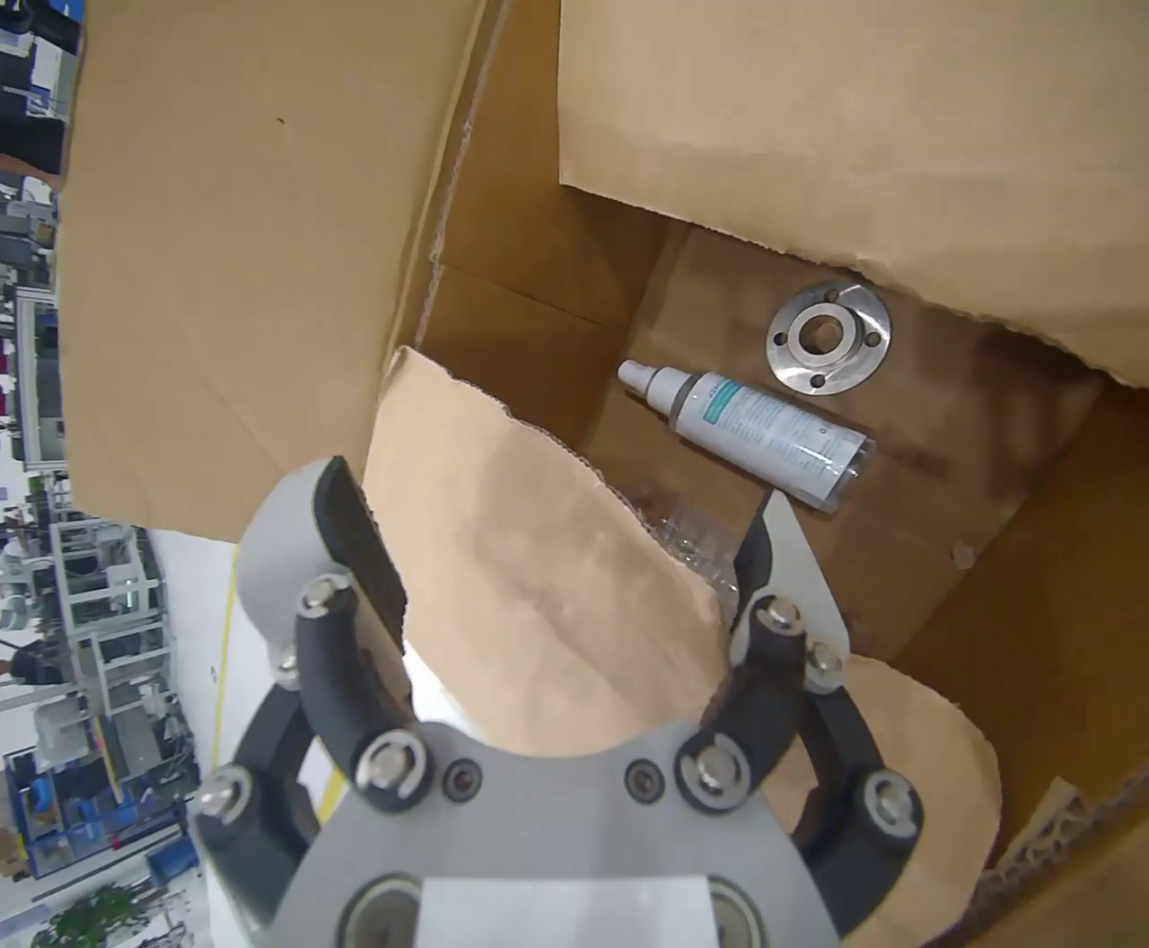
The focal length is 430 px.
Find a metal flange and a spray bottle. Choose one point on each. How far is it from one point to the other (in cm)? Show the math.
Metal flange: at (827, 337), depth: about 20.4 cm
Spray bottle: at (754, 431), depth: about 20.8 cm
Offset across the image: about 5.7 cm
Depth offset = 20.8 - 20.4 = 0.4 cm
Straight-line distance = sqrt(offset across the image^2 + depth offset^2) = sqrt(5.7^2 + 0.4^2) = 5.7 cm
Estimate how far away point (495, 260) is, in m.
0.18
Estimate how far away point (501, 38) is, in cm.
13.8
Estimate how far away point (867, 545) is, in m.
0.21
